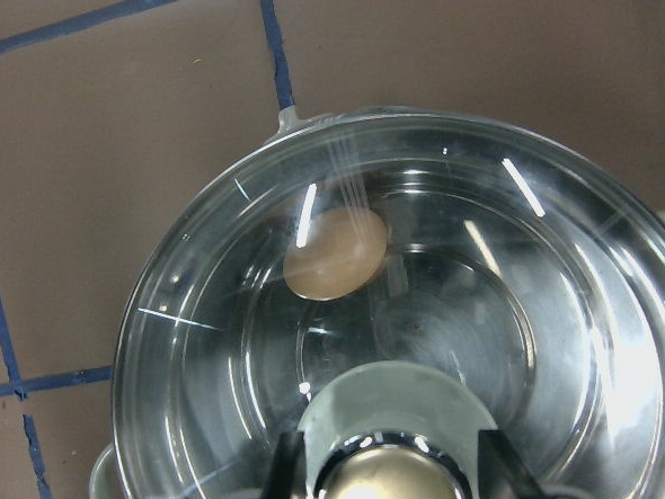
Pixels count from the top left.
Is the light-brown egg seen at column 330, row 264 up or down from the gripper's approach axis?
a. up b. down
a. up
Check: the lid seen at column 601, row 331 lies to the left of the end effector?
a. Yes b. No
b. No
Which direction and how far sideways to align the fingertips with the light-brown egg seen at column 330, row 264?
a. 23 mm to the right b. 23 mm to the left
b. 23 mm to the left
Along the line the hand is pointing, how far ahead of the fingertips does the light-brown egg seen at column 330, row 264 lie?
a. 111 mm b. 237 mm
a. 111 mm
